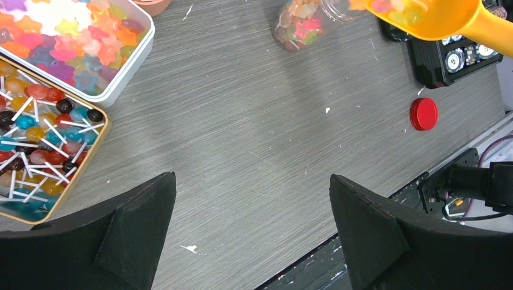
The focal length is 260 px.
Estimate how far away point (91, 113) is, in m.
0.27
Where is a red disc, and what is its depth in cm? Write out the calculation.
Position in the image: (423, 111)
Edge pixels: (424, 98), (424, 130)
Span in the image = 130 - 98 = 32 px
True span ~ 6.0 cm
Depth = focal length * true span / span in the image = 260 * 6.0 / 32 = 48.8 cm
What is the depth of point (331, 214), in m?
0.42
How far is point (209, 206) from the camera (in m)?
0.34
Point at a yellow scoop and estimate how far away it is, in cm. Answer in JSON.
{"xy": [455, 17], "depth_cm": 24.1}
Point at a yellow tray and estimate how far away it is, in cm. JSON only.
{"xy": [32, 217], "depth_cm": 23.7}
